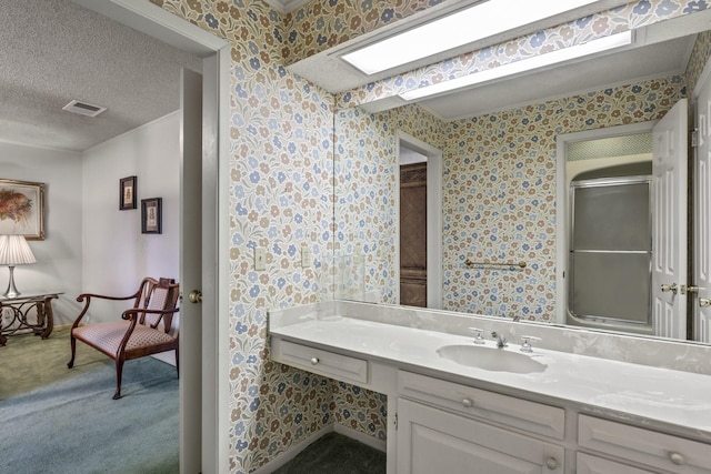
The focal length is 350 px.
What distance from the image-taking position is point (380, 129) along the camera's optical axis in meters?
2.05

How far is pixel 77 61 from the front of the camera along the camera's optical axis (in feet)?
8.10

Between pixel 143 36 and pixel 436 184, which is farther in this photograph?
pixel 143 36

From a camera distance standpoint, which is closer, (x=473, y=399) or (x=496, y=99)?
(x=473, y=399)

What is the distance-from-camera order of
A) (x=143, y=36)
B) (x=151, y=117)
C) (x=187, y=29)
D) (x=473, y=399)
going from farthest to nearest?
1. (x=151, y=117)
2. (x=143, y=36)
3. (x=187, y=29)
4. (x=473, y=399)

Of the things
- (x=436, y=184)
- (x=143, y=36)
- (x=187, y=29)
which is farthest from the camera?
(x=143, y=36)

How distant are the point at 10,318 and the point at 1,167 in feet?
6.21

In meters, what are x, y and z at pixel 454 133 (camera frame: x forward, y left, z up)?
(1.77, -0.50, 0.52)

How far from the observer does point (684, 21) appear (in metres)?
1.22

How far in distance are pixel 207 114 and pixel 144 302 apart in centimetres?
265

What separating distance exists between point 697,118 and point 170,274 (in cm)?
384

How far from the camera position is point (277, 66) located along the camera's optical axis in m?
1.83

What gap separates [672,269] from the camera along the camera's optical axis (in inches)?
49.8

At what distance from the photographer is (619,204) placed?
1.33 meters

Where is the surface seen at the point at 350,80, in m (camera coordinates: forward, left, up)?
(1.97, 0.03, 0.87)

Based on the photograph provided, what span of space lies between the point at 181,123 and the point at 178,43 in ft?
1.19

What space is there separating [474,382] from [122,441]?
7.17 ft

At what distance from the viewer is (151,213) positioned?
369cm

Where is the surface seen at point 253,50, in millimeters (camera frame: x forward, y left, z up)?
(1722, 494, 907)

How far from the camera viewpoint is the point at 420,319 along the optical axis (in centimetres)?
184

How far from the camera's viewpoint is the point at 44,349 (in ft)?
13.0

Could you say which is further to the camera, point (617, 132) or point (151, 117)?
point (151, 117)

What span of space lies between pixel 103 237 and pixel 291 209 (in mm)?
3956
